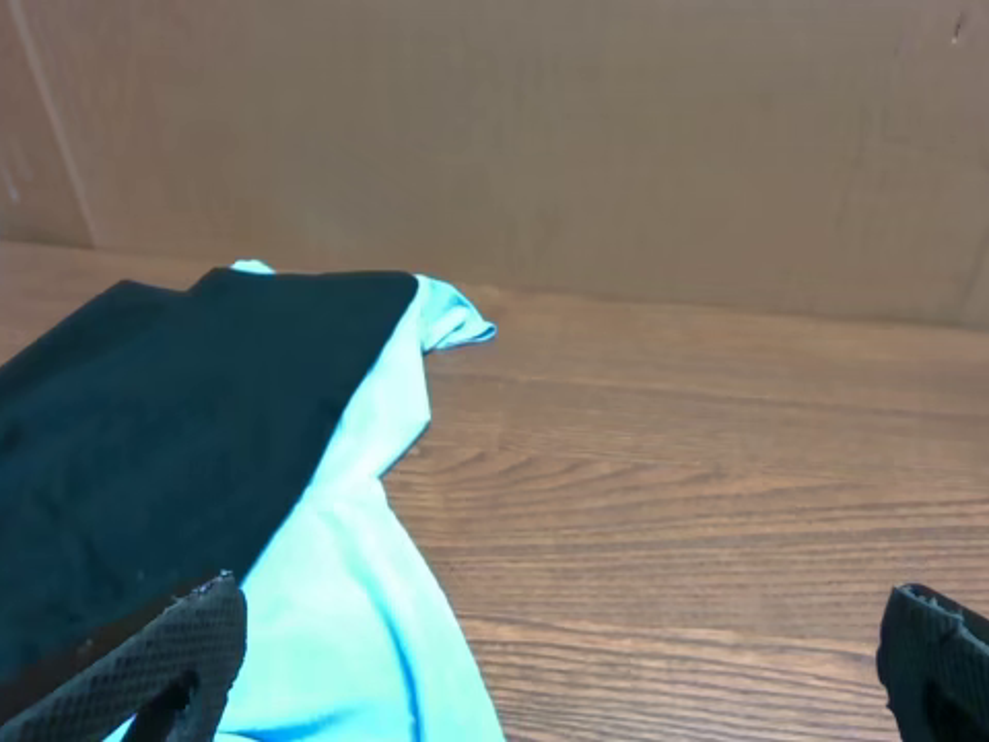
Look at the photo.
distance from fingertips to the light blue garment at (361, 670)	20 centimetres
